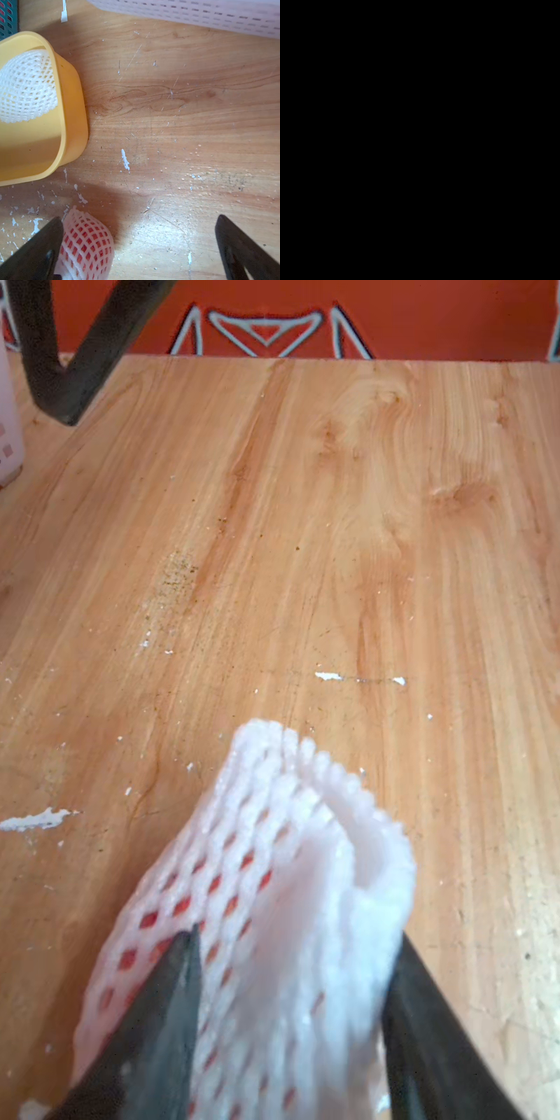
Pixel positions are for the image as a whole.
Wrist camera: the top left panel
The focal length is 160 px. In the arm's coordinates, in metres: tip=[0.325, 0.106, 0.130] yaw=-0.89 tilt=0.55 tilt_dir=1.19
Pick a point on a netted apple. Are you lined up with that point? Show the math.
Netted apple: at (89, 239)
Where the gripper would land: (167, 176)
Error right in the image ≈ -0.088 m
Error up in the image ≈ -0.067 m
Image right, in the arm's axes = (cos(yaw), sin(yaw)) = (cos(-0.89), sin(-0.89)) = (0.629, -0.777)
Image up, in the arm's axes = (-sin(yaw), cos(yaw)) = (0.777, 0.629)
Move = error right × image right + error up × image up = -0.088 × (0.629, -0.777) + (-0.067) × (0.777, 0.629) = (-0.107, 0.026) m
New position = tip + move = (0.325, 0.106) + (-0.107, 0.026) = (0.218, 0.132) m
Length of the move = √((-0.107)² + 0.026²) = 0.110 m
Lined up (within 0.02 m)? 0.110 ≥ 0.02, so no
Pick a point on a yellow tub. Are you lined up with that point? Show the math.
Yellow tub: at (69, 93)
Where the gripper would land: (167, 176)
Error right in the image ≈ -0.114 m
Error up in the image ≈ 0.098 m
Image right, in the arm's axes = (cos(yaw), sin(yaw)) = (cos(-0.89), sin(-0.89)) = (0.629, -0.777)
Image up, in the arm's axes = (-sin(yaw), cos(yaw)) = (0.777, 0.629)
Move = error right × image right + error up × image up = -0.114 × (0.629, -0.777) + 0.098 × (0.777, 0.629) = (0.004, 0.150) m
New position = tip + move = (0.325, 0.106) + (0.004, 0.150) = (0.329, 0.256) m
Length of the move = √(0.004² + 0.150²) = 0.150 m
Lined up (within 0.02 m)? 0.150 ≥ 0.02, so no
